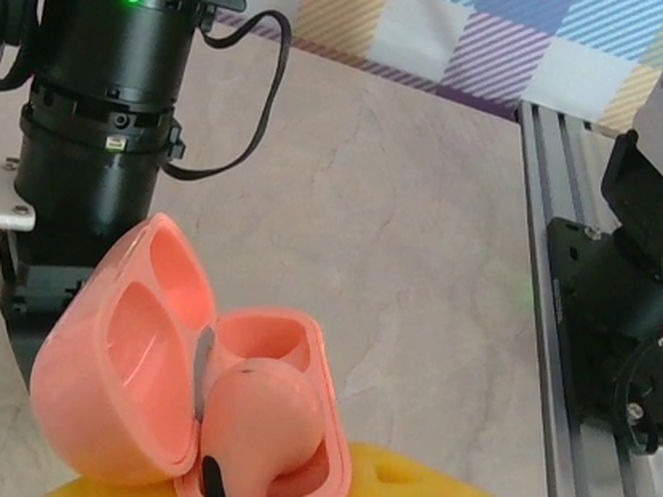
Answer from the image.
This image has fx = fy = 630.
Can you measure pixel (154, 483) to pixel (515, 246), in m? About 0.473 metres.
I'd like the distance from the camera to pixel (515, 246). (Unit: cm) About 51.3 centimetres.
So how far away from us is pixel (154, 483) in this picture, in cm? About 7.0 centimetres.
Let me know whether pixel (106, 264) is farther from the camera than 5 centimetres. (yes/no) Yes.
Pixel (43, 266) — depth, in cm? About 21.7 centimetres.
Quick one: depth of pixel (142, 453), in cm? About 6.2 centimetres.
